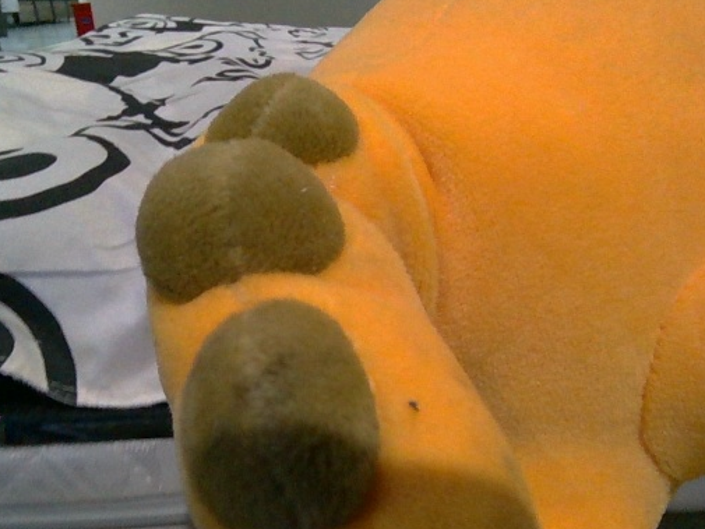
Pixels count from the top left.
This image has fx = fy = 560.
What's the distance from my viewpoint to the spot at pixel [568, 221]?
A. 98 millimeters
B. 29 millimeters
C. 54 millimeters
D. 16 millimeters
A.
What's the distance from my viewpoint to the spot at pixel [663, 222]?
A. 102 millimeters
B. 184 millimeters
A.
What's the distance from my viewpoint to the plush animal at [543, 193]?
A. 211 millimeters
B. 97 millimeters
B.
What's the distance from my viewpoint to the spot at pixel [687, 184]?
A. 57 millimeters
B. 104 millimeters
B.
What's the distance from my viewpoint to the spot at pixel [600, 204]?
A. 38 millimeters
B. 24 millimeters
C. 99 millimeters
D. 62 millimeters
C.
